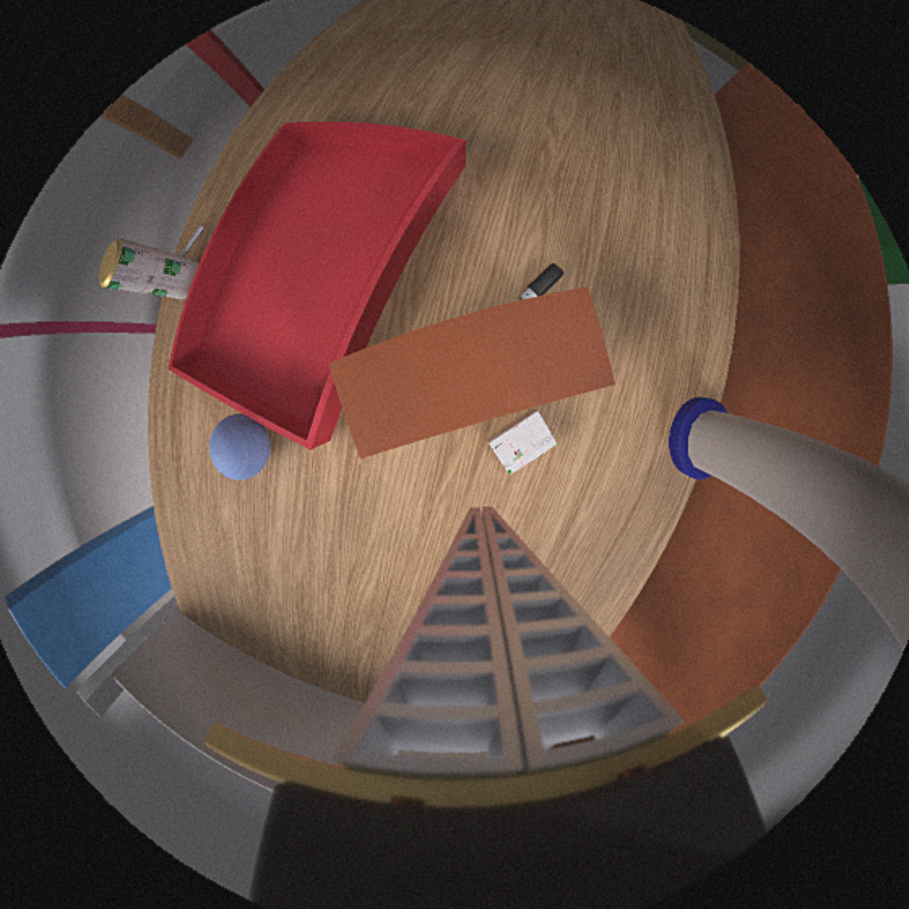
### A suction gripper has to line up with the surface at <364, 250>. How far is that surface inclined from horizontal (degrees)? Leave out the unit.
0

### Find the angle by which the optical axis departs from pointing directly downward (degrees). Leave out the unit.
14

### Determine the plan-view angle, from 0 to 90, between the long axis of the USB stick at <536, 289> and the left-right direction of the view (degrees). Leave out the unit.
48

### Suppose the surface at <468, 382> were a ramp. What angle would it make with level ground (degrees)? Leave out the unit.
0

